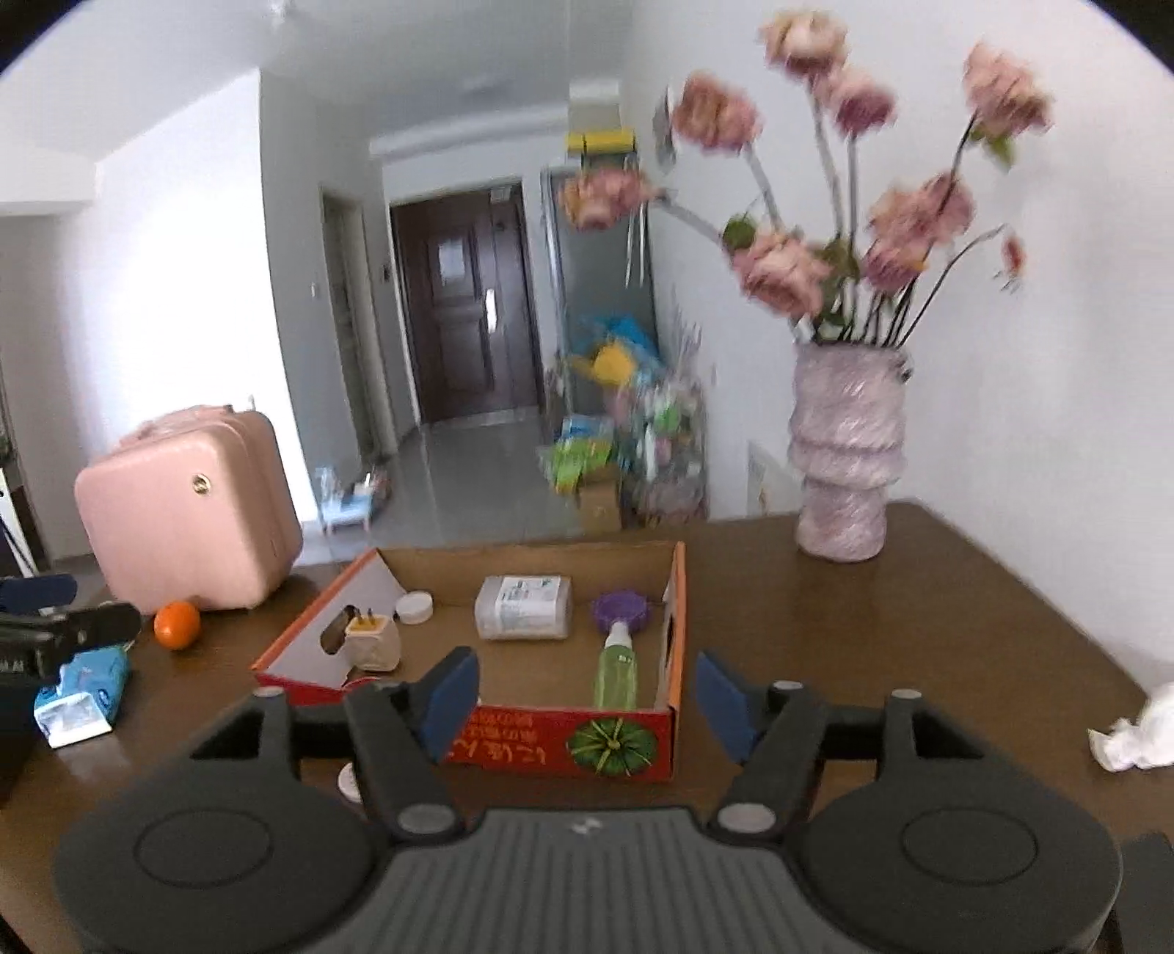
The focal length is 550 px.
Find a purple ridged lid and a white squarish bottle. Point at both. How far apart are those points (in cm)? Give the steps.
Purple ridged lid: at (621, 610), depth ≈ 50.1 cm
White squarish bottle: at (522, 606), depth ≈ 48.8 cm
Gap across the image ≈ 9.0 cm
Depth gap = 50.1 − 48.8 = 1.3 cm
Total distance = √(gap across the image² + depth gap²) = √(9.0² + 1.3²) = 9.1 cm
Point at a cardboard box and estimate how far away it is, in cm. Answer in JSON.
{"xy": [678, 632], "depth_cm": 38.2}
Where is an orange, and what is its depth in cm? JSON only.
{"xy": [177, 624], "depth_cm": 50.4}
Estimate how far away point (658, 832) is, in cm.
5.4
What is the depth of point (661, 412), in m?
2.025
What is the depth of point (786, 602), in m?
0.523
